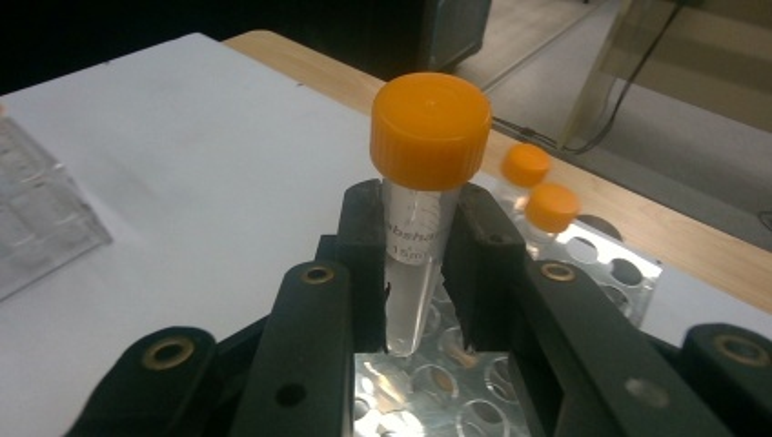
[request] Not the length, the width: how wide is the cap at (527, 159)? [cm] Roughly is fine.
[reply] 2 cm
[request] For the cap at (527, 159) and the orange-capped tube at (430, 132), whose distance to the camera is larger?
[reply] The cap
